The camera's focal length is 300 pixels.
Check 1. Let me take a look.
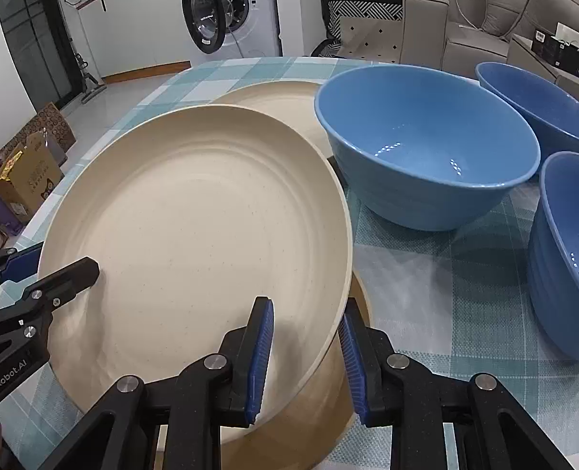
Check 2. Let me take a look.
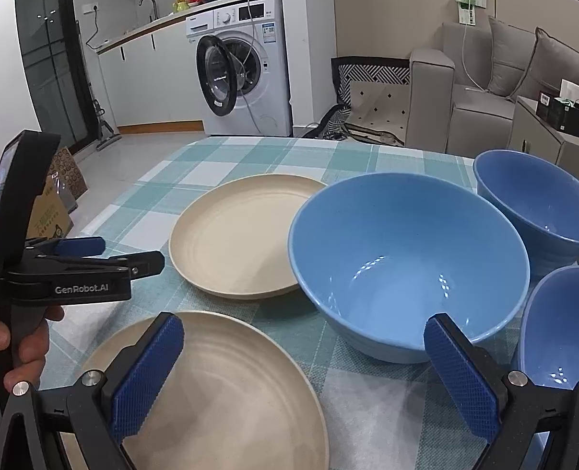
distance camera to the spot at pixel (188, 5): 1.505 m
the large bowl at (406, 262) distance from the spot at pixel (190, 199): 0.308 m
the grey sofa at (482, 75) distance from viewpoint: 1.259 m
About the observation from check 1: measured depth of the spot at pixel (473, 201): 0.140 m
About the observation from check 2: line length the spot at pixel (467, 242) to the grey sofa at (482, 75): 1.715 m
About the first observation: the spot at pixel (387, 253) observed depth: 0.211 m
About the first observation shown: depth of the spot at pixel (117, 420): 0.053 m
